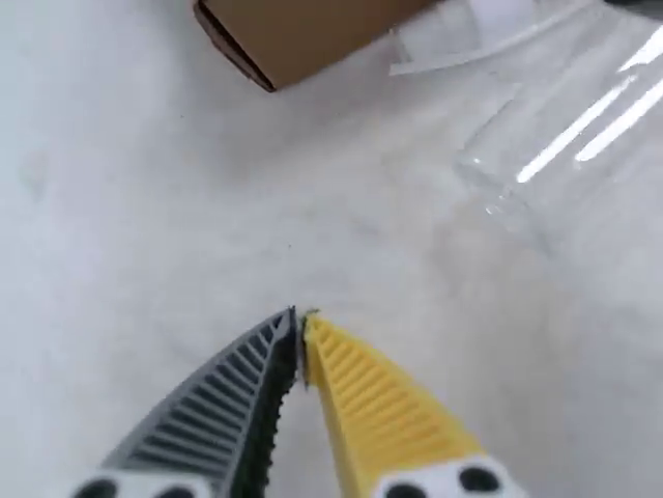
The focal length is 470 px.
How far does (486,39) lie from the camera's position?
0.544ft

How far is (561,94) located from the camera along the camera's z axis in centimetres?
15.4

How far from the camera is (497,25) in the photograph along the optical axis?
165mm

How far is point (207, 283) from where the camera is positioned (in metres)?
0.186

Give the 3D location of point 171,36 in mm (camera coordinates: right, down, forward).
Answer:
(-73, -96, 211)

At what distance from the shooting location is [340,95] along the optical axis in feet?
0.590

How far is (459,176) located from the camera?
16.0 centimetres

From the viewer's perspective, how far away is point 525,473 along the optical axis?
137mm

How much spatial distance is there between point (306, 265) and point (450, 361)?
0.199ft

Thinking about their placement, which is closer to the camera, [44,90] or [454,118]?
[454,118]

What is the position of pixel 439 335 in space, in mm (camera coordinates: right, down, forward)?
(35, 28, 153)

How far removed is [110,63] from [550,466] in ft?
0.789

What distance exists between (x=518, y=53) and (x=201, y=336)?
0.154 meters

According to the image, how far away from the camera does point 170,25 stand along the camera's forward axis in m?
0.212

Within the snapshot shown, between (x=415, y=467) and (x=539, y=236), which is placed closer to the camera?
(x=415, y=467)

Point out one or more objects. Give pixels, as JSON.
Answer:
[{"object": "clear bottle", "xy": [559, 135]}]

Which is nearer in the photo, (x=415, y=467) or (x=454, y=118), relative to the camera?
(x=415, y=467)
